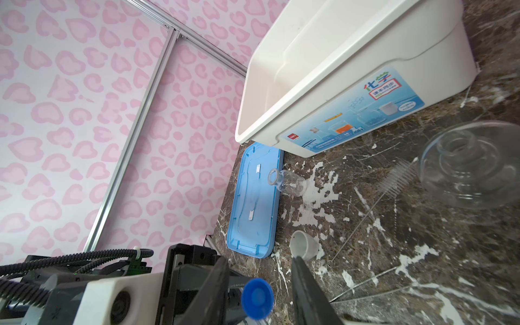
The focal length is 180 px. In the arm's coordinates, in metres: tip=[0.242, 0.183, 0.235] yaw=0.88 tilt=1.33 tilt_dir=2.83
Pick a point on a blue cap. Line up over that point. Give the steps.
Blue cap: pixel (257, 293)
Spot straight below the gripper: (431, 287)
Error right in the picture ≈ -0.001 m
Error up in the picture ≈ -0.011 m
Picture right, in the arm's axes = (cos(yaw), sin(yaw)) = (cos(0.88), sin(0.88)) = (0.637, 0.771)
Picture up, in the arm's axes = (-sin(yaw), cos(yaw)) = (-0.771, 0.637)
Move = error right * picture right + error up * picture up = -0.001 * (0.637, 0.771) + (-0.011) * (-0.771, 0.637) = (0.008, -0.008) m
Target = tip + move = (0.242, 0.183) + (0.008, -0.008) = (0.250, 0.175) m
Length of the move = sqrt(0.008^2 + (-0.008)^2) = 0.011 m
Lined up already (within 0.02 m)? 0.011 < 0.02, so yes
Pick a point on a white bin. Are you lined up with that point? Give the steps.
White bin: pixel (353, 63)
Spot straight below the gripper: (431, 287)
Error right in the picture ≈ 0.068 m (as if seen from straight overhead; perspective puts the point's pixel left of the landing spot)
Error up in the picture ≈ 0.173 m
Picture right, in the arm's axes = (cos(yaw), sin(yaw)) = (cos(0.88), sin(0.88)) = (0.637, 0.771)
Picture up, in the arm's axes = (-sin(yaw), cos(yaw)) = (-0.771, 0.637)
Move = error right * picture right + error up * picture up = 0.068 * (0.637, 0.771) + 0.173 * (-0.771, 0.637) = (-0.090, 0.163) m
Target = tip + move = (0.242, 0.183) + (-0.090, 0.163) = (0.152, 0.346) m
Length of the move = sqrt((-0.090)^2 + 0.163^2) = 0.186 m
Lined up (within 0.02 m)? 0.186 >= 0.02, so no
